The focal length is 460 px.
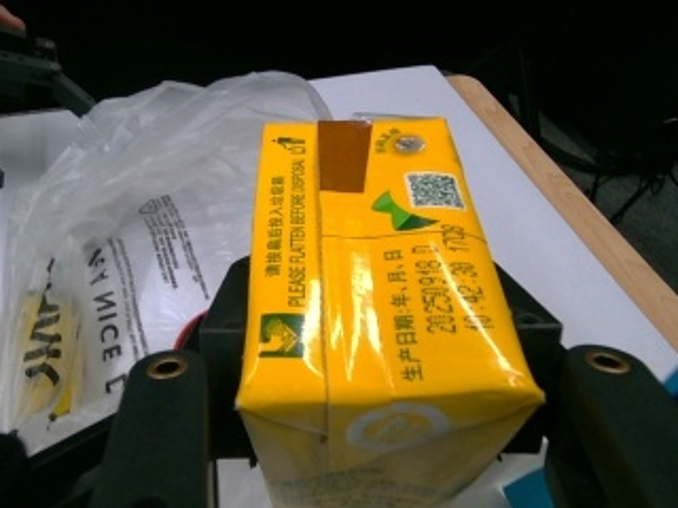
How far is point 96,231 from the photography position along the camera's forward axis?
345 millimetres

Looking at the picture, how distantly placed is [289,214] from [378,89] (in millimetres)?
491

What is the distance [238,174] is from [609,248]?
354 mm

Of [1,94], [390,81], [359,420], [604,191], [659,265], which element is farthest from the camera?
[604,191]

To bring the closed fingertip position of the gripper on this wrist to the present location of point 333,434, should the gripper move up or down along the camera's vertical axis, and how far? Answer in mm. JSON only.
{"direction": "down", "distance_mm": 19}

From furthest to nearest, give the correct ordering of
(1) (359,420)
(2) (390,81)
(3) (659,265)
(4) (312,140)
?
1. (3) (659,265)
2. (2) (390,81)
3. (4) (312,140)
4. (1) (359,420)

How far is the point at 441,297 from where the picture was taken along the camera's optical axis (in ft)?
0.240

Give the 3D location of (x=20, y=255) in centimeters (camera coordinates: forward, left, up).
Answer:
(29.7, 21.3, -0.1)

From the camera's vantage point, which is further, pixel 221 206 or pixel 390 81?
pixel 390 81

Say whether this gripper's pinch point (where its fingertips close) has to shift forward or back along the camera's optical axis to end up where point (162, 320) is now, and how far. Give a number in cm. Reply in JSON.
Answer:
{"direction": "forward", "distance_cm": 22.0}

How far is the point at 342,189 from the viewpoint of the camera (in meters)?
0.087

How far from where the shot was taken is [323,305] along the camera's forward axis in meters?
0.072

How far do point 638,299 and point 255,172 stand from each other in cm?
34.9

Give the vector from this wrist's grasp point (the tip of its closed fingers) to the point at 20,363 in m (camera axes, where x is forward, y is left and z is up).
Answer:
(0.148, 0.192, -0.056)

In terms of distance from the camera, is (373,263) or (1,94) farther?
(1,94)

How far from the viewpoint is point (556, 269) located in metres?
0.404

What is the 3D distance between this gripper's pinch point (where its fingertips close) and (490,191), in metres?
0.376

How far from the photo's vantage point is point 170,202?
1.293ft

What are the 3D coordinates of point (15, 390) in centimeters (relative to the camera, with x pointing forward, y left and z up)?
(24.8, 18.1, -7.6)

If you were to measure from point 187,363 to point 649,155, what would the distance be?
1.761 m

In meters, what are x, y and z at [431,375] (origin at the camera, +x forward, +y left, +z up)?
(0.065, -0.013, -0.017)

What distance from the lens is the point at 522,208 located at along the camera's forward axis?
0.445 m

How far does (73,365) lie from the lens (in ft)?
0.900

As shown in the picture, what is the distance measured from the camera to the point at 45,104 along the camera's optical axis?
0.363m

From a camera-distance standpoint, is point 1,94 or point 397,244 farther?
point 1,94

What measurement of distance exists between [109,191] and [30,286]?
0.268 feet
